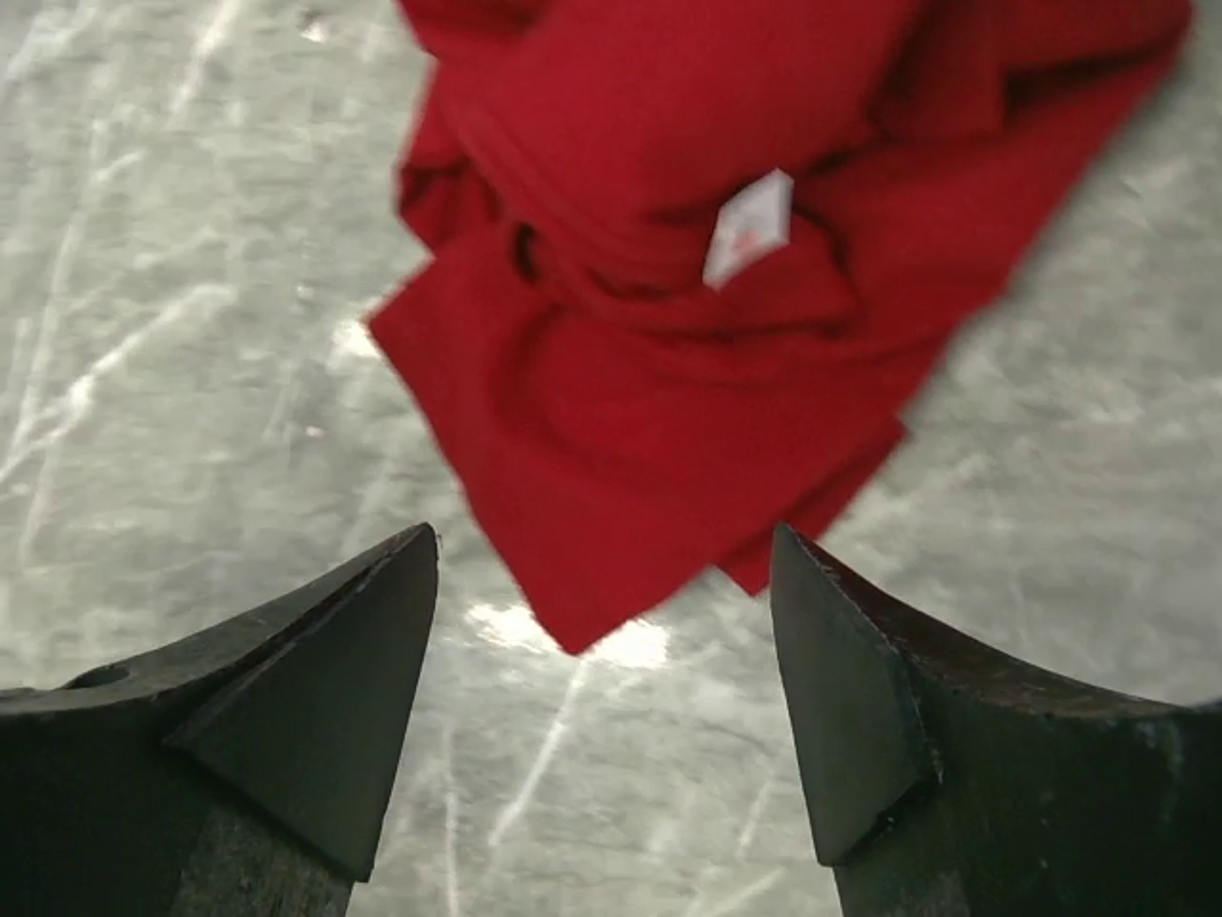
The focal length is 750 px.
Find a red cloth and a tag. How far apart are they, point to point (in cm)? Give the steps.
Red cloth: pixel (634, 419), depth ≈ 24.2 cm
Tag: pixel (753, 224), depth ≈ 19.3 cm
Offset across the image ≈ 5.6 cm
Depth offset = 24.2 − 19.3 = 4.9 cm
Distance = √(offset across the image² + depth offset²) = √(5.6² + 4.9²) = 7.4 cm
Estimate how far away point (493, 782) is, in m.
0.282
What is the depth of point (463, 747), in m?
0.285
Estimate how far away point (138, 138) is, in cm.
31.9
